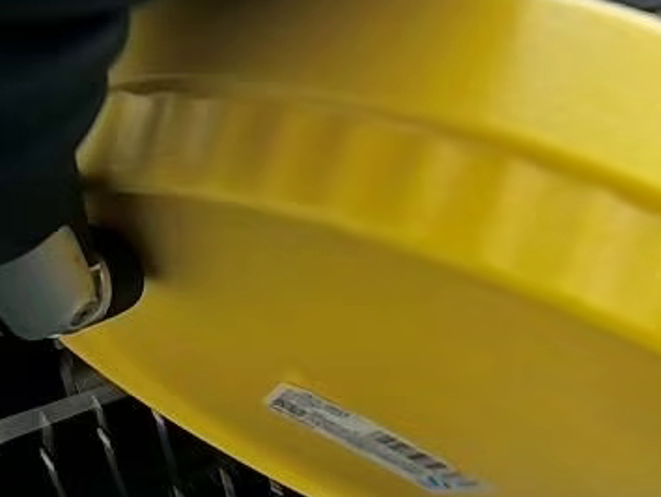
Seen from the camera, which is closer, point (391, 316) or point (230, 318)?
point (391, 316)

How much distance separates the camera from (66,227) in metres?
0.08

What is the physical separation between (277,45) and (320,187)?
19mm

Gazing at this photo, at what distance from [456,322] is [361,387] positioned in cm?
5.1

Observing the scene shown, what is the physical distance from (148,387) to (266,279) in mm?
92

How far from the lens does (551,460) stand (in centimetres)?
14.4

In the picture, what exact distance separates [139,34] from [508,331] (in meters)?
0.07

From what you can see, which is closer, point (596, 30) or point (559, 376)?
point (596, 30)

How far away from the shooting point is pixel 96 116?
66 mm

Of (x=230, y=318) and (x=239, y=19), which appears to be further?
(x=230, y=318)

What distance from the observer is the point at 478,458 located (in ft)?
0.53

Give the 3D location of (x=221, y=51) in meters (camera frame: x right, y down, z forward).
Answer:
(-0.014, -0.026, 0.074)

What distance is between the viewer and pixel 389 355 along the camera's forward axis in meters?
0.13

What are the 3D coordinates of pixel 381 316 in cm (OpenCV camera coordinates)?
(0.9, 1.2, 11.1)

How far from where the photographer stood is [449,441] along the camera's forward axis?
0.16m

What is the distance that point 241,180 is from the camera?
7.3 cm

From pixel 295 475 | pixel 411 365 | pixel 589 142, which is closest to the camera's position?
pixel 589 142

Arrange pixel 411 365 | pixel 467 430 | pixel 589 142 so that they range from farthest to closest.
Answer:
pixel 467 430, pixel 411 365, pixel 589 142

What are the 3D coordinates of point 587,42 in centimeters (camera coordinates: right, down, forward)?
(2.8, -2.3, 6.6)

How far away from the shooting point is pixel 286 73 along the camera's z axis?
0.07m

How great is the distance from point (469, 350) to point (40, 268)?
7.4 centimetres

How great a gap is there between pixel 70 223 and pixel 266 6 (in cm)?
4.1

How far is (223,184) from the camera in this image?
7.4 cm
